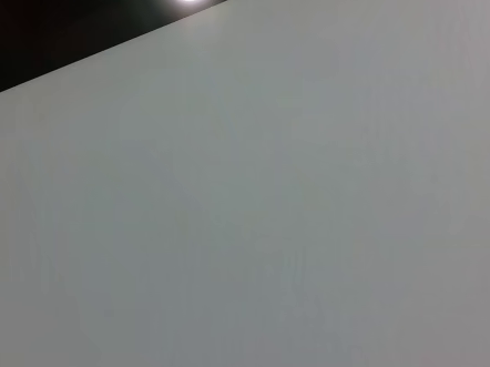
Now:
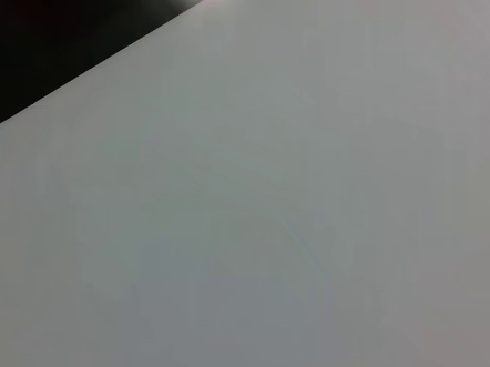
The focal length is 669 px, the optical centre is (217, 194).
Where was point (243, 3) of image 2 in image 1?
[225, 29]
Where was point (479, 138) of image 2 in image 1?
[428, 193]
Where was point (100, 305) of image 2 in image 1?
[46, 308]
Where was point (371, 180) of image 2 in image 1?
[324, 220]
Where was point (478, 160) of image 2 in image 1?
[425, 215]
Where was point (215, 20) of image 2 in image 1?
[196, 41]
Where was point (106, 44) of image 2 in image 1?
[87, 42]
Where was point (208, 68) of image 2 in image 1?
[184, 87]
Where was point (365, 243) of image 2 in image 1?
[310, 280]
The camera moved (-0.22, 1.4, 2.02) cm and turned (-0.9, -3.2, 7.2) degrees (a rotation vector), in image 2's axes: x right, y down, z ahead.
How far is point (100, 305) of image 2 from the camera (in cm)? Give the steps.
In image 1: (46, 308)
Lens distortion: small
Without the rotation = (46, 308) rotated by (0.9, 3.2, -7.2) degrees = (100, 314)
Shift in y = 314 - 305 = 9 px, too small to triangulate
Depth by eye ≈ 80.0 cm
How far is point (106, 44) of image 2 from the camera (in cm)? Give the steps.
In image 1: (87, 42)
Lens distortion: small
Without the rotation = (87, 42) rotated by (0.9, 3.2, -7.2) degrees = (106, 48)
Shift in y = 48 - 44 = 4 px, too small to triangulate
Depth by eye ≈ 396.9 cm
